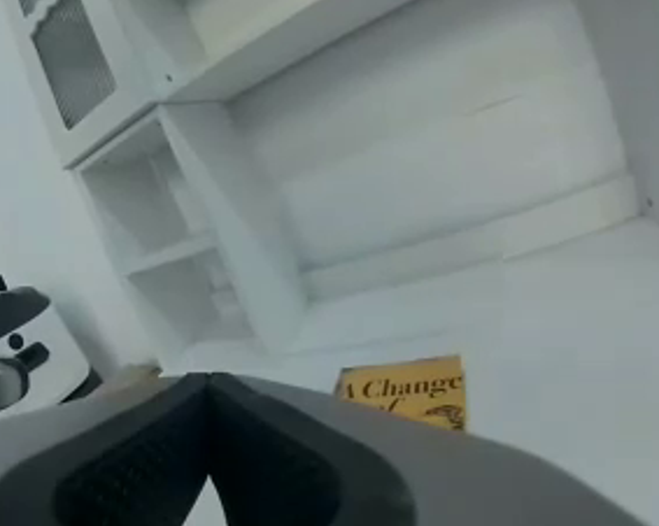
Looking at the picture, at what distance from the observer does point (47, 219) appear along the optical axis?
1007 mm

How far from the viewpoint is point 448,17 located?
55.7 cm

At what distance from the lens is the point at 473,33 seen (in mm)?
561

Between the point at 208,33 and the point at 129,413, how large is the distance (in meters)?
0.801

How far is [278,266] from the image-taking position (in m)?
0.731

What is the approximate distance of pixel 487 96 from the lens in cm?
60.3

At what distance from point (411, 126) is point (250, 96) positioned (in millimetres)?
337

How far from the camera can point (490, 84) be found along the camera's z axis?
0.593 metres

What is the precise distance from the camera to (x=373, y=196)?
725mm

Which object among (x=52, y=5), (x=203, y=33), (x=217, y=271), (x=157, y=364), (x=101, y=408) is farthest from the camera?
(x=157, y=364)

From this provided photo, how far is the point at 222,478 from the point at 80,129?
26.68 inches

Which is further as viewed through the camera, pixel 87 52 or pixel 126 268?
pixel 126 268

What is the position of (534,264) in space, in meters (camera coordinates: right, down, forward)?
(0.369, 0.011, 0.642)

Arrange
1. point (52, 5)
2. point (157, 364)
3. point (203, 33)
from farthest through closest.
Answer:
point (157, 364) → point (203, 33) → point (52, 5)

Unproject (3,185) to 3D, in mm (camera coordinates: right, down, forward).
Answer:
(-1340, -286, 1027)

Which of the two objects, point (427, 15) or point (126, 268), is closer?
point (427, 15)

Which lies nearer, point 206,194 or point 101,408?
point 101,408

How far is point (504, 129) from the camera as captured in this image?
62.0cm

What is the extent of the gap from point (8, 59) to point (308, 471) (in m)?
1.507

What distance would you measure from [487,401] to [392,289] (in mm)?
356

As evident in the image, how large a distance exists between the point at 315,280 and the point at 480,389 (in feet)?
1.462

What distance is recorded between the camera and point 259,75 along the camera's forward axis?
2.035ft

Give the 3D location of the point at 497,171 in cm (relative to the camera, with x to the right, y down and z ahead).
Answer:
(31.6, -15.8, 65.3)
